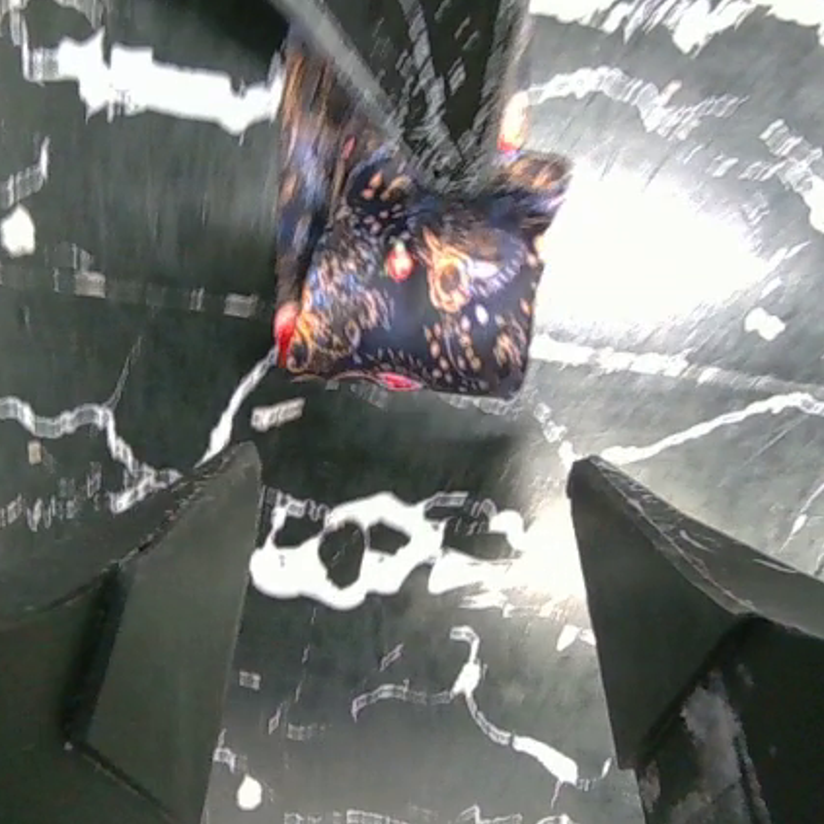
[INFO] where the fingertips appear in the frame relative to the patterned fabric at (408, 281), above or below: below
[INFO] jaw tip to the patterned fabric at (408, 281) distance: 4 cm
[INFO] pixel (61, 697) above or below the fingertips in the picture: below
